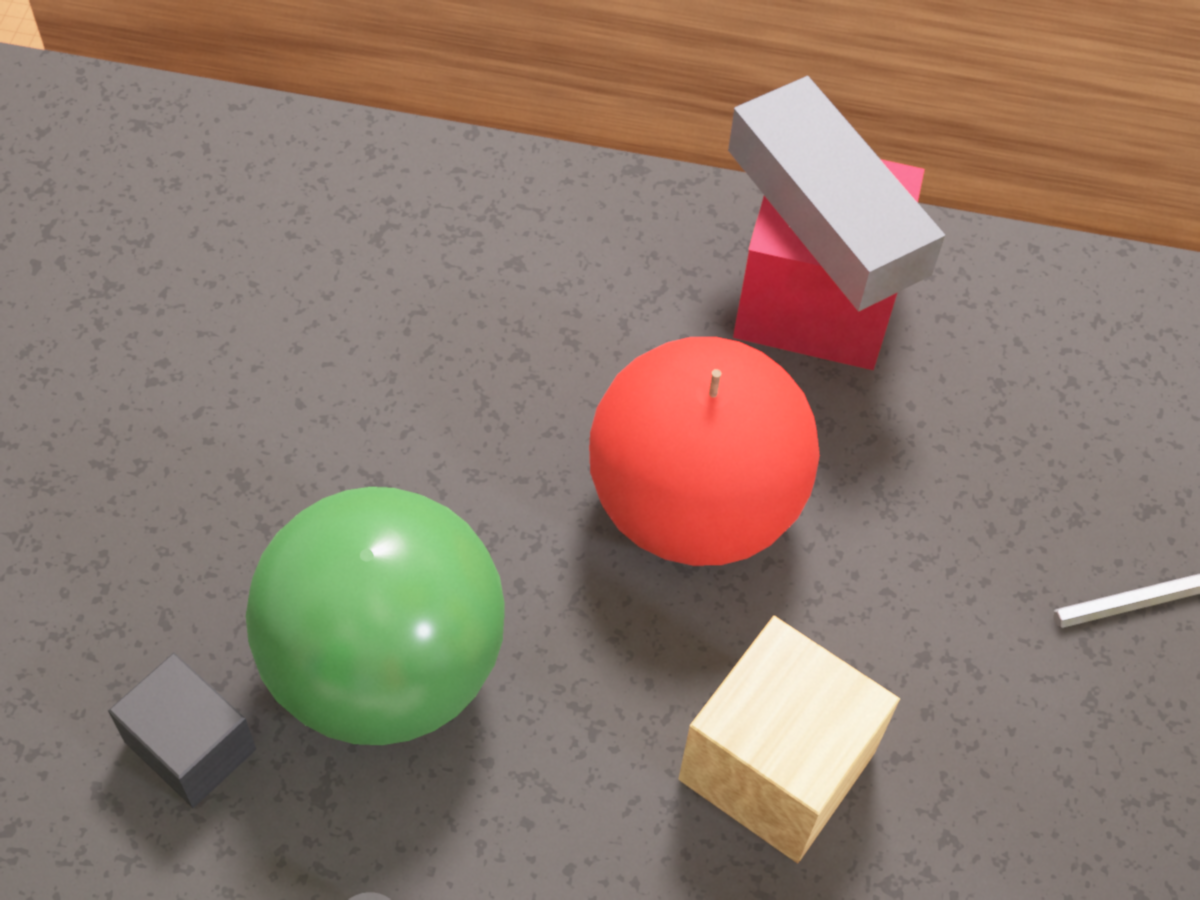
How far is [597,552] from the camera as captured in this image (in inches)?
20.36

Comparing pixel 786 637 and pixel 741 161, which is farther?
pixel 741 161

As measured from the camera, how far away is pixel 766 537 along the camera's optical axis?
0.49 meters

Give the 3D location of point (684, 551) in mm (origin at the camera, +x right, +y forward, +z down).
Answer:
(24, 485, 28)

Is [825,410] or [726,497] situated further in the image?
[825,410]

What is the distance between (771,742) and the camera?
0.45 m

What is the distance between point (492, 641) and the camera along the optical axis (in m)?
0.46

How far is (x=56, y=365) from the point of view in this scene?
54.4 cm

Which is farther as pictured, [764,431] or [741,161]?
[741,161]

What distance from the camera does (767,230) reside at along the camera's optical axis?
0.52m

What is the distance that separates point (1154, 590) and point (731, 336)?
0.15 metres

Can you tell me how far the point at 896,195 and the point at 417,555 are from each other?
18.0cm

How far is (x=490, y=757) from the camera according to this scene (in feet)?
1.58

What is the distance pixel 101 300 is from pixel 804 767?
0.27 m

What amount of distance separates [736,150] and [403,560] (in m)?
0.18

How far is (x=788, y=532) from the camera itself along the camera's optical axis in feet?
1.72

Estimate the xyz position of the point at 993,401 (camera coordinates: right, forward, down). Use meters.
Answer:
(0.124, 0.550, -0.015)
